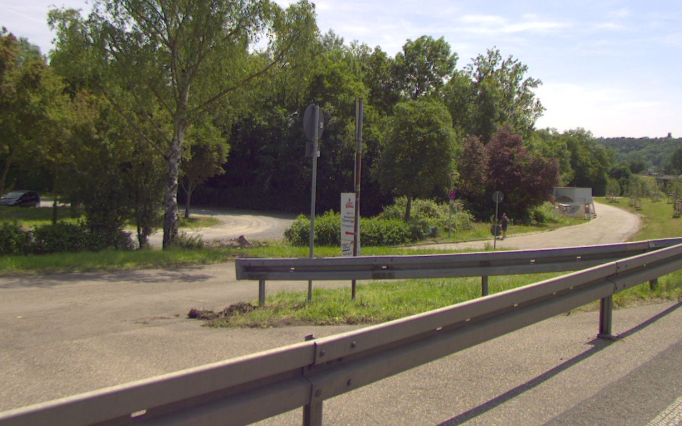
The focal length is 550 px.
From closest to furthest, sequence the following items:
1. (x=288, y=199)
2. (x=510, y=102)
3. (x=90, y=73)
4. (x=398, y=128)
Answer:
(x=90, y=73)
(x=398, y=128)
(x=288, y=199)
(x=510, y=102)

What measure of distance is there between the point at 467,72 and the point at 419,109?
123 feet

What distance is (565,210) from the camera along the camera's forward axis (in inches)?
2615

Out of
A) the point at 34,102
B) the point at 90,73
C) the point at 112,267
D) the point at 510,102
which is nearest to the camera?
the point at 112,267

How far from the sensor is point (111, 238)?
23.9m

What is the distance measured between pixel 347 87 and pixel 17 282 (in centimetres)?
4202

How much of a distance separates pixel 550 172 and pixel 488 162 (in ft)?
18.1

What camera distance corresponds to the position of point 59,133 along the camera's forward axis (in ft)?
76.3

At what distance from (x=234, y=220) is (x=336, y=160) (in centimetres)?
1304

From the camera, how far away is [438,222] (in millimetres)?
40871

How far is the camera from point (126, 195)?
79.8 feet

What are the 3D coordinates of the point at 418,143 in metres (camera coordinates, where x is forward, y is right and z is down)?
(36.36, 4.99, -4.34)

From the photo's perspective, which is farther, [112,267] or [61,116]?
[61,116]

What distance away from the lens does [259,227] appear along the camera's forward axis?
124 ft

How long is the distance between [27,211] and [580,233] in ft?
137

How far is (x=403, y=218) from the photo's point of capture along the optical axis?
132ft

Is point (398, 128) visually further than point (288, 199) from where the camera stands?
No

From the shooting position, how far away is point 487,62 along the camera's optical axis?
75.3 m

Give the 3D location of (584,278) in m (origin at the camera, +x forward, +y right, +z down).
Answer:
(12.12, 5.00, 1.29)

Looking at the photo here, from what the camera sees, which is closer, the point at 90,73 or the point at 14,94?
the point at 90,73

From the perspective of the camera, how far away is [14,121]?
23.2 meters

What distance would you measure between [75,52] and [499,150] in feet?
144

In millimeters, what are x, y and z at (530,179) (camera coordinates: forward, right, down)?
(52794, 17266, -3097)
